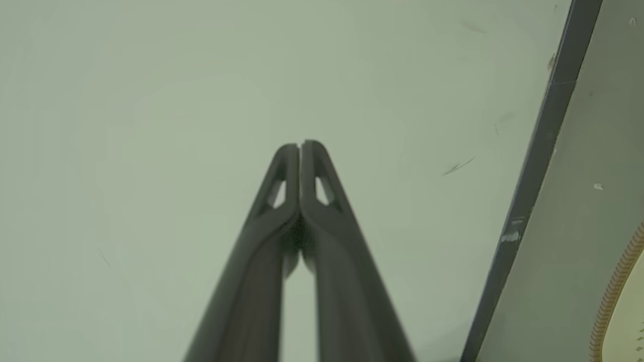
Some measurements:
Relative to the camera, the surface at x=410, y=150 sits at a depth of 55.8 centimeters.
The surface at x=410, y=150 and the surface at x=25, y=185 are 47.3 centimeters apart.
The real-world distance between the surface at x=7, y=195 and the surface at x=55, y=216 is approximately 5.9 centimeters.
